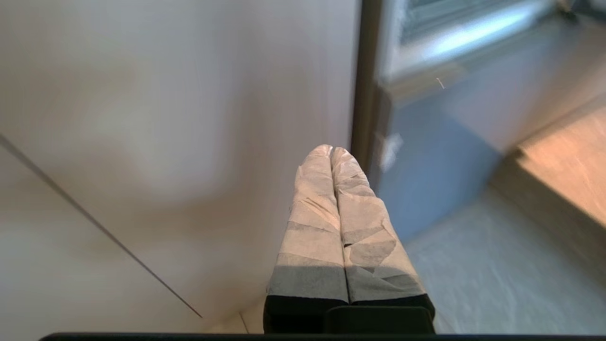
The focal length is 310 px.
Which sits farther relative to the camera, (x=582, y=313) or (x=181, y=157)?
(x=582, y=313)

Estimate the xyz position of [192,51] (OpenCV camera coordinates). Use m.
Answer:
(-0.146, -0.157, 0.413)

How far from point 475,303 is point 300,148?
89.5 cm

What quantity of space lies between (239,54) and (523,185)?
1.417m

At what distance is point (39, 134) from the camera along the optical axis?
39.1cm

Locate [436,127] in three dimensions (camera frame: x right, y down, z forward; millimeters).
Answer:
(308, -99, 717)

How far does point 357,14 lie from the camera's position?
0.512m

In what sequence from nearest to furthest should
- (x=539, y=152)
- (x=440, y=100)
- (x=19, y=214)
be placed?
(x=19, y=214) < (x=440, y=100) < (x=539, y=152)

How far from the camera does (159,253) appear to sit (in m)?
0.665

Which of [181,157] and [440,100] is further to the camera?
[440,100]

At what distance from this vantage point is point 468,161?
3.189 ft

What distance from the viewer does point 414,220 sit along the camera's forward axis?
1.093 meters

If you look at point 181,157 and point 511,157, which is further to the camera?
point 511,157

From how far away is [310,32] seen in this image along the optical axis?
1.587 ft

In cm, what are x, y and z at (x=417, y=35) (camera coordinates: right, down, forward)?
(22.4, -26.3, 60.8)

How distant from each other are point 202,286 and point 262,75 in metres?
0.622

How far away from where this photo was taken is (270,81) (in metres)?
0.508

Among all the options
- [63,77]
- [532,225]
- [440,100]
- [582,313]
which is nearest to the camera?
[63,77]

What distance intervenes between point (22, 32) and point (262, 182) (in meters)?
0.439

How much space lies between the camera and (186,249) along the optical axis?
70.3 centimetres

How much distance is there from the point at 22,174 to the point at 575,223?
169.3 cm

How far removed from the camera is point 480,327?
1015 millimetres

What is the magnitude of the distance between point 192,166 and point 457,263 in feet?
3.461
